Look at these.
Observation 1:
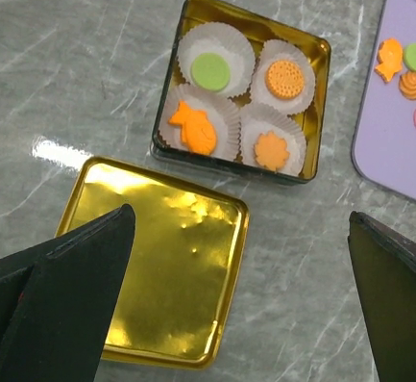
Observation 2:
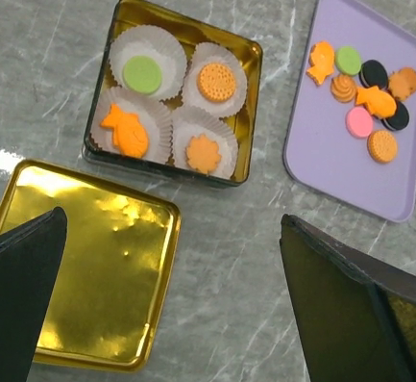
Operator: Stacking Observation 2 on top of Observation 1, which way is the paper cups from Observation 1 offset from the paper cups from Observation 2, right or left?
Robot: Right
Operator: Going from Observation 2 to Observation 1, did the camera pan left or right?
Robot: Left
